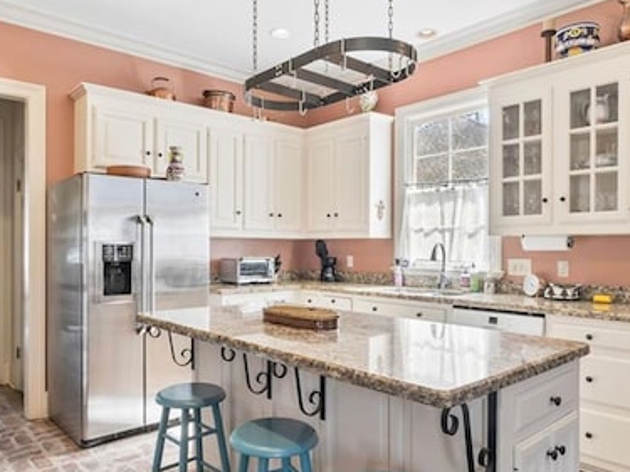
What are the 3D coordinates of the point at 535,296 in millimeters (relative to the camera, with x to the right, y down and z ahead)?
(1484, 414, 3506)

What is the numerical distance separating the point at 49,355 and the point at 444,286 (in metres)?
3.06

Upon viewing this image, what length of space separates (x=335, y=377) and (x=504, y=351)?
0.60m

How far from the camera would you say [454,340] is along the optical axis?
1.89 m

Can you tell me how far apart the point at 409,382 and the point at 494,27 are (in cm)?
340

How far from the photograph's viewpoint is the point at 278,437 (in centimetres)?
184

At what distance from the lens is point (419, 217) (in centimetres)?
453

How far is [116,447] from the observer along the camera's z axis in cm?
321

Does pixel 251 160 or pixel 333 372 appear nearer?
pixel 333 372

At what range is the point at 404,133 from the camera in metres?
4.59

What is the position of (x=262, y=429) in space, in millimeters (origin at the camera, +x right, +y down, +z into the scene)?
(-199, 735, 1919)

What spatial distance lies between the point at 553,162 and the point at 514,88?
1.91ft

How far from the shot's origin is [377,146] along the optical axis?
14.9 feet

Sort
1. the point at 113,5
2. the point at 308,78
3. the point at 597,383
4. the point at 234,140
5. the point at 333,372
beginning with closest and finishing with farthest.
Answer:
the point at 333,372
the point at 308,78
the point at 597,383
the point at 113,5
the point at 234,140

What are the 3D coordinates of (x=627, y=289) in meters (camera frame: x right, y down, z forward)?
(1.92, 0.34, 3.21)

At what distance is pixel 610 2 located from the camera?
338 cm

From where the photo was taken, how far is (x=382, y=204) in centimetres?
458

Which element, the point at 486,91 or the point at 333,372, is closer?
the point at 333,372

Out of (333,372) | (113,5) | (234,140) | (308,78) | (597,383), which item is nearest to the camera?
(333,372)

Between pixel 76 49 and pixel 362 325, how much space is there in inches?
128

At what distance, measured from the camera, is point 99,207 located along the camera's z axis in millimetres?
3289

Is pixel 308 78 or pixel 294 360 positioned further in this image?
pixel 308 78

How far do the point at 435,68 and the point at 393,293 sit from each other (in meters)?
1.95
